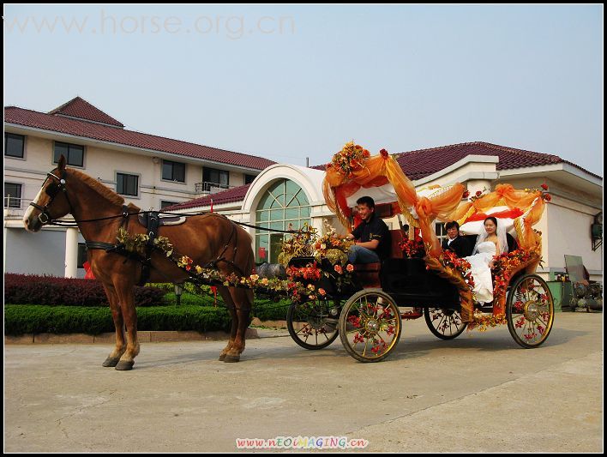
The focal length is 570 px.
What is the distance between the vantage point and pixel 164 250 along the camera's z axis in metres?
7.36

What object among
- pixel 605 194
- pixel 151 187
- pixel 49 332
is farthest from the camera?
pixel 151 187

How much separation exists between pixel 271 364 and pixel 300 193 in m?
13.2

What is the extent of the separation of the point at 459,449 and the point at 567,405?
1806 millimetres

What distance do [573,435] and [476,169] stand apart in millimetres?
11609

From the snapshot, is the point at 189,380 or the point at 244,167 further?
the point at 244,167

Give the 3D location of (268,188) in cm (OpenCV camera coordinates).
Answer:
(-129, -150, 2125)

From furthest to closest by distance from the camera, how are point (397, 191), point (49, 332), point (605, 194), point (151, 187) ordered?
point (151, 187) → point (49, 332) → point (397, 191) → point (605, 194)

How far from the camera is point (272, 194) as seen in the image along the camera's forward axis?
837 inches

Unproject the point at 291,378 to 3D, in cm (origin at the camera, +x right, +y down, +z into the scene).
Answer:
(-14, 168, 638)

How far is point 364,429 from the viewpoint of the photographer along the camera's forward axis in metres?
4.25

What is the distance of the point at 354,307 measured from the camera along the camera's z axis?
746 cm

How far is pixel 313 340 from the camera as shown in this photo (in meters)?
10.2

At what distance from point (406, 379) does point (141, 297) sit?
713 cm

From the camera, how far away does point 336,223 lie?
19.1m

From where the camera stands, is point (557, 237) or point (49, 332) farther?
point (557, 237)

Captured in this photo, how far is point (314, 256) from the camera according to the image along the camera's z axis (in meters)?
7.59

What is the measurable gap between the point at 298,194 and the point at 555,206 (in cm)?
836

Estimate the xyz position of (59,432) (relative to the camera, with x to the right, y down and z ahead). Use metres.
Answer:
(-1.82, 1.52, 4.25)

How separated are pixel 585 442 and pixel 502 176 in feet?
43.2

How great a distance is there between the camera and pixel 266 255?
22.3m

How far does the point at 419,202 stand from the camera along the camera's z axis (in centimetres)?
785
